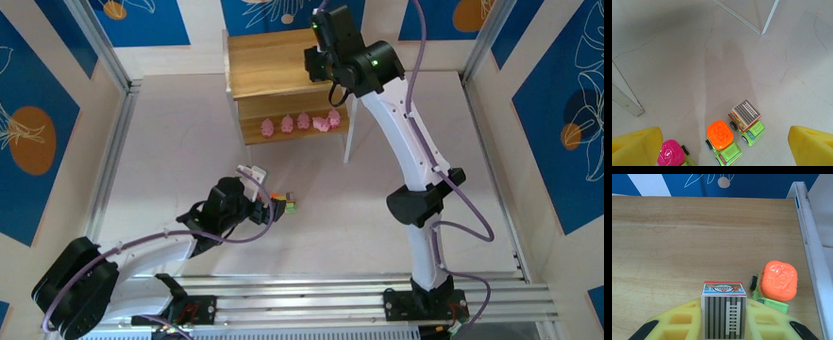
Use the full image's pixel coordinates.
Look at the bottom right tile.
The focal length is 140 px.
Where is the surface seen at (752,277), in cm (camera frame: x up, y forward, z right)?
(-1.8, 12.6, 2.9)

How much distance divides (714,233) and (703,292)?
0.099m

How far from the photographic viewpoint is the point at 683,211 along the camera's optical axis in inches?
7.07

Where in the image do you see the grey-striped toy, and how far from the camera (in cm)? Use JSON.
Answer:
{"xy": [723, 321], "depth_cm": 7.0}

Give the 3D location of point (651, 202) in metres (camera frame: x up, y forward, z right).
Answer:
(0.077, 0.190, -0.100)

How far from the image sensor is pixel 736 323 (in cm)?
6.1

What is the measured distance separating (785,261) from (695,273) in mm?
94

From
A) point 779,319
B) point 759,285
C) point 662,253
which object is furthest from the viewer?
point 662,253

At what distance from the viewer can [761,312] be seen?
7.0 cm

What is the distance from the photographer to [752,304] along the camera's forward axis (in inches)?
3.19

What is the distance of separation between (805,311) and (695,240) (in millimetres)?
130

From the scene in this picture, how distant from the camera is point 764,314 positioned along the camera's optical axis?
0.224 feet

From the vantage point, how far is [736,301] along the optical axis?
0.071 m

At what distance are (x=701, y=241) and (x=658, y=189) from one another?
410 mm

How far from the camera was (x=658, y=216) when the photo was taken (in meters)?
0.177

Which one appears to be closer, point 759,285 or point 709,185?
point 759,285

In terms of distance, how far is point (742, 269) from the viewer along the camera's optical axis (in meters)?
0.140

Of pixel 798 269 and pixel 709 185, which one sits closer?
pixel 798 269
